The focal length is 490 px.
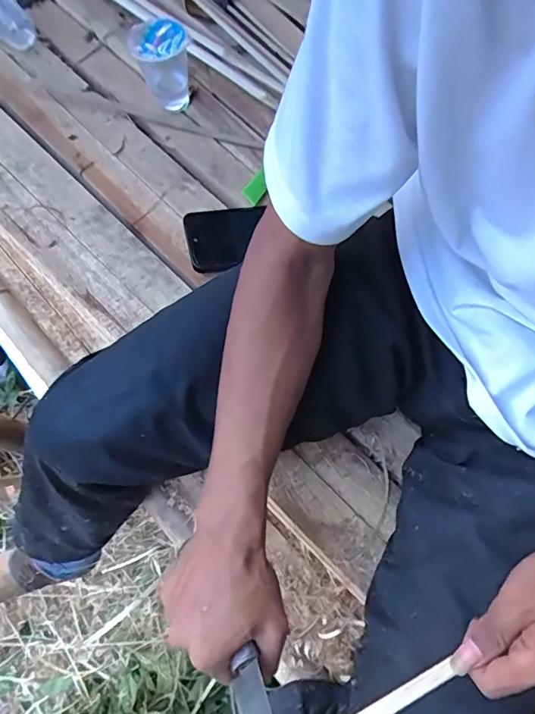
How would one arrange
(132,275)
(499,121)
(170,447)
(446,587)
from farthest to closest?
(132,275)
(170,447)
(446,587)
(499,121)

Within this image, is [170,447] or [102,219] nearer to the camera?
[170,447]

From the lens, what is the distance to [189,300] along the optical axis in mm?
463

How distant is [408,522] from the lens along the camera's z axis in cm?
42.7

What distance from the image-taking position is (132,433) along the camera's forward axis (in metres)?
0.41

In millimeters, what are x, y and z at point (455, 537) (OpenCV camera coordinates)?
(150, 144, 394)

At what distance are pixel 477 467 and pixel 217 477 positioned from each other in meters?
0.21

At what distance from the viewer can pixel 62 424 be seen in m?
0.41

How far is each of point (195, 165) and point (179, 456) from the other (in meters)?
0.38

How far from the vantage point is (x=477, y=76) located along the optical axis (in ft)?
0.78

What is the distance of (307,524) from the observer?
461 mm

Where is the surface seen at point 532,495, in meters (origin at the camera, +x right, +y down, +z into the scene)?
(0.208, 0.109, 0.386)

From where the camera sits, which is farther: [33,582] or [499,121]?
[33,582]

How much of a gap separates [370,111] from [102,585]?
1071 millimetres

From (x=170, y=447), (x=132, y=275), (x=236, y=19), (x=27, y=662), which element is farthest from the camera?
(x=27, y=662)

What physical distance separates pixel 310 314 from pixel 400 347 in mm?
98

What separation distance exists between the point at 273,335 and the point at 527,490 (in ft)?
0.77

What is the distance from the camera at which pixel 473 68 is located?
0.767 feet

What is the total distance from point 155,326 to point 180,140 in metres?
0.32

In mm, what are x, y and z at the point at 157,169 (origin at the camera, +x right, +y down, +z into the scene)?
(-137, -233, 612)

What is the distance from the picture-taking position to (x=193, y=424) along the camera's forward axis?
1.389ft

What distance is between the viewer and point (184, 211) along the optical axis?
23.16 inches
